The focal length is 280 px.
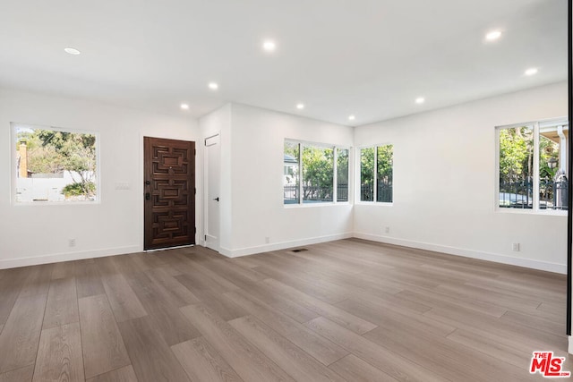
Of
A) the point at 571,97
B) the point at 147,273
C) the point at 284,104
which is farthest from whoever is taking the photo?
the point at 284,104

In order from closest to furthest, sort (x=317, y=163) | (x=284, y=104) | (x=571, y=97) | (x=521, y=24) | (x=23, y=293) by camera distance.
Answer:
(x=571, y=97) → (x=521, y=24) → (x=23, y=293) → (x=284, y=104) → (x=317, y=163)

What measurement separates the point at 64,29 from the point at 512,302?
17.2 feet

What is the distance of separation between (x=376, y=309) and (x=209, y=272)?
236cm

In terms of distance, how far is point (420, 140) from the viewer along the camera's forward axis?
564cm

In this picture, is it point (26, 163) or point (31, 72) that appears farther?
point (26, 163)

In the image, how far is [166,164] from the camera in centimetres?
565

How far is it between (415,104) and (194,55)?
383cm

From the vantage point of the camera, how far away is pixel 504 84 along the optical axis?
4.08 metres

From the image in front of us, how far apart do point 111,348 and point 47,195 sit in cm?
380

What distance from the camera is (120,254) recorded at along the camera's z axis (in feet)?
16.8

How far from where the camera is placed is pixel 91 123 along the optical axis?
4914 millimetres

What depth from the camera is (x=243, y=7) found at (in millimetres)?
2355

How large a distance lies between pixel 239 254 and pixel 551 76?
527 cm

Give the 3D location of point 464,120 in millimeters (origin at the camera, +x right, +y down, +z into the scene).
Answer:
(3127, -1245, 4977)

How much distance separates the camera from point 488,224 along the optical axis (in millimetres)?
4715

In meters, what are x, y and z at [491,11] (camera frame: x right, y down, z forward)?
(1.74, -1.53, 2.40)

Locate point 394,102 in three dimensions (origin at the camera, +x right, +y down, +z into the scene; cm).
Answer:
(189, -155, 495)

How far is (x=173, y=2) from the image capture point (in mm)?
2279

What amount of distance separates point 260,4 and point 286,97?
237 centimetres

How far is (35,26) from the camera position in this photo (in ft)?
8.54

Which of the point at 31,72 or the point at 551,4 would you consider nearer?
the point at 551,4
